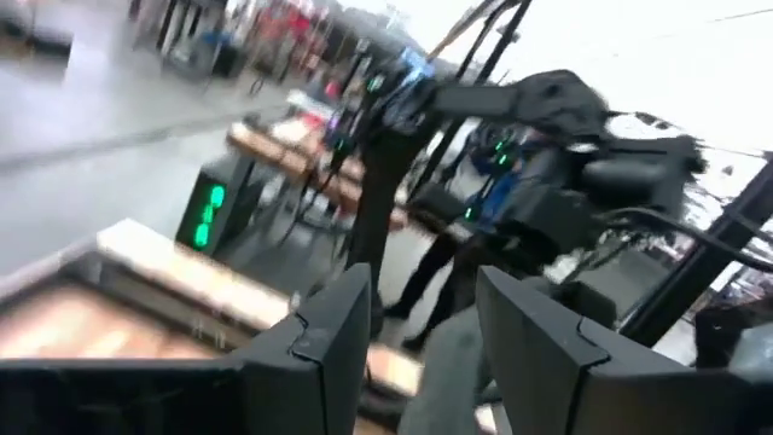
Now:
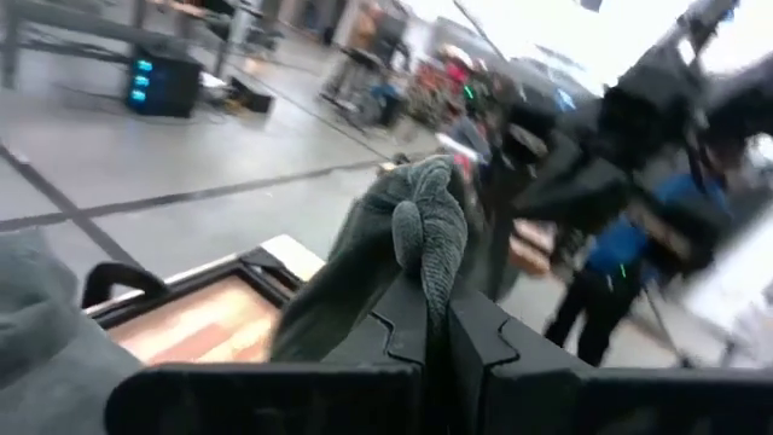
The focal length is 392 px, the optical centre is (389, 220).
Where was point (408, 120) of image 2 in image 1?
[251, 71]
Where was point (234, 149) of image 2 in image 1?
[23, 106]
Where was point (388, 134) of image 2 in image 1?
[229, 88]
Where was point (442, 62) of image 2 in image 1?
[281, 6]
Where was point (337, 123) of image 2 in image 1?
[163, 75]
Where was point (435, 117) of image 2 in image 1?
[280, 68]
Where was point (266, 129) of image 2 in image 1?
[66, 82]
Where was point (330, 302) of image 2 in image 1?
moved
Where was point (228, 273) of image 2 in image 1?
[57, 281]
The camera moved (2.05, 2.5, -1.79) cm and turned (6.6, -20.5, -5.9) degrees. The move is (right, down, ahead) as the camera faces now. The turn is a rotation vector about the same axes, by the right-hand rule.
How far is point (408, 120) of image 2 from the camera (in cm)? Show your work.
In image 1: (251, 71)
Lens distortion: small
With the camera's turn undone = (251, 71) rotated by (-6.6, 20.5, 5.9) degrees = (411, 122)
Disparity in x = 411 - 408 = 3 px, too small to triangulate
Depth by eye ≈ 568.9 cm
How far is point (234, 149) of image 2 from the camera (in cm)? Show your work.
In image 1: (23, 106)
Lens distortion: small
With the camera's turn undone = (23, 106) rotated by (-6.6, 20.5, 5.9) degrees = (239, 150)
Disparity in x = 239 - 234 = 5 px, too small to triangulate
Depth by eye ≈ 335.6 cm
